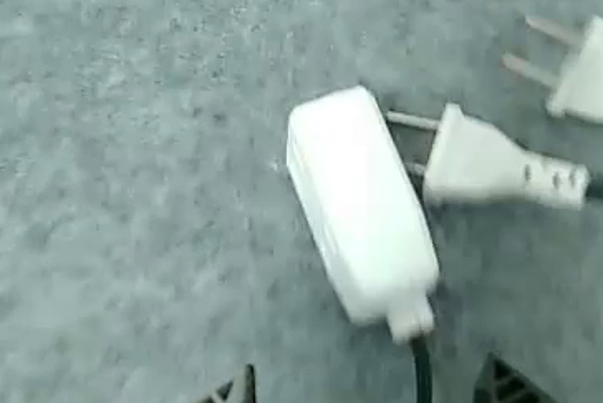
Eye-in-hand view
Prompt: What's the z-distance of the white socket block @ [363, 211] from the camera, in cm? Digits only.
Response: 14.7

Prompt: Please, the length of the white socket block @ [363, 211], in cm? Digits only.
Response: 5.0

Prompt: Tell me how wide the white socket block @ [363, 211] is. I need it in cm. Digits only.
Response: 2.2

